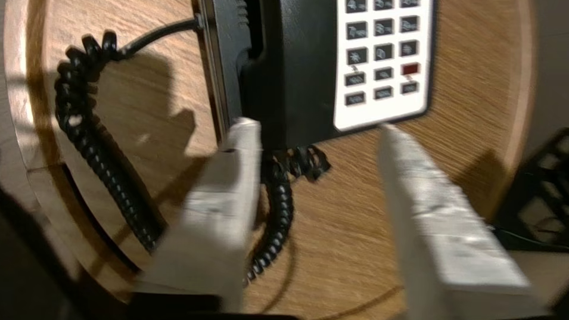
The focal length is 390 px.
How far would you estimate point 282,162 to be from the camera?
248 mm

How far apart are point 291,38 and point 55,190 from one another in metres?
0.15

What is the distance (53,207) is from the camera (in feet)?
0.72

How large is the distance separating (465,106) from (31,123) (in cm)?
31.0

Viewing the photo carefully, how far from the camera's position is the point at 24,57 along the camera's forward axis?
19.8cm

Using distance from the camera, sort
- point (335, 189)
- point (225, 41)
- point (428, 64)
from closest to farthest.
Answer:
point (225, 41) → point (428, 64) → point (335, 189)

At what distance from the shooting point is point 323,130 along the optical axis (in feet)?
0.75

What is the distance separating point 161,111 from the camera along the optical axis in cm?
23.7

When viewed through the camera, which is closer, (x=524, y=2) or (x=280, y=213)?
(x=280, y=213)

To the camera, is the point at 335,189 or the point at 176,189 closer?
the point at 176,189

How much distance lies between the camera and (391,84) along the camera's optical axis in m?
0.24

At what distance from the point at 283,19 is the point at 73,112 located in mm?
122

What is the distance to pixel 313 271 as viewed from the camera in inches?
12.39

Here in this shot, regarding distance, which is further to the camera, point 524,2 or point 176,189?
point 524,2

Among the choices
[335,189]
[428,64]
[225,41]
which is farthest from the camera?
[335,189]

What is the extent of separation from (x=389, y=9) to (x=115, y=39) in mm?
154

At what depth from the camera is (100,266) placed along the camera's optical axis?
236mm

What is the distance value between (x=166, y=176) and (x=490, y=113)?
273 mm

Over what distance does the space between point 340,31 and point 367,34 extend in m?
0.02

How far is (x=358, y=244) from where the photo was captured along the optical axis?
33.0 cm

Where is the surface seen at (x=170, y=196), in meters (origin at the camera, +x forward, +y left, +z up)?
(0.249, 0.072, -0.023)

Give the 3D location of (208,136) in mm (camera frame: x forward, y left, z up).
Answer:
(251, 48, 15)

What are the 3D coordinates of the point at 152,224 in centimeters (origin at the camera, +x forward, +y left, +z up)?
(22.9, 7.7, -3.8)
